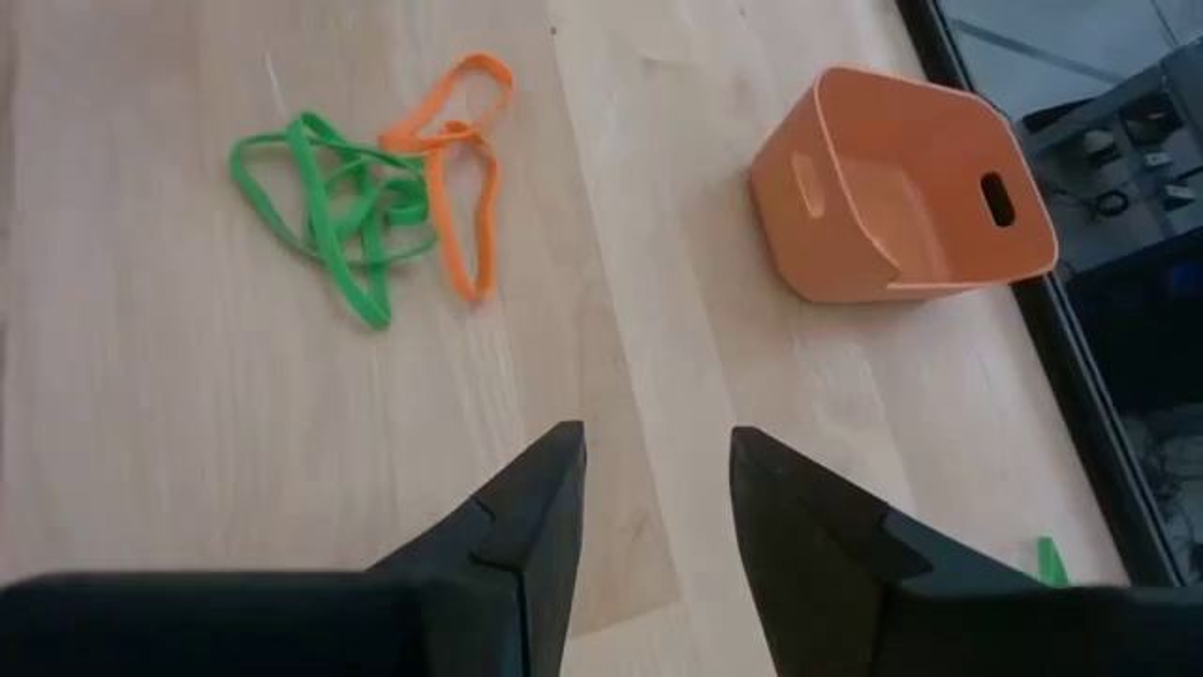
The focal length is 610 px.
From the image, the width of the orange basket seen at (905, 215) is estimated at 10.9 cm.
